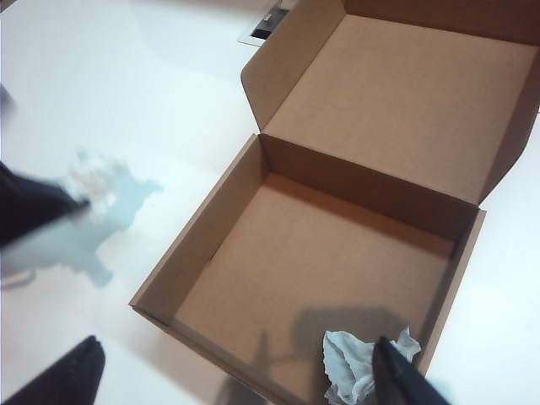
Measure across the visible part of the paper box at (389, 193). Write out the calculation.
Actual size ≈ 19.7 cm
Edge pixels: (261, 132), (477, 236)
Apparent size = sqrt((477 - 261)^2 + (236 - 132)^2) = 240 px
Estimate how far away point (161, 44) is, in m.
0.56
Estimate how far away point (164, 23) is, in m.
0.59
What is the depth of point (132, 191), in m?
0.43
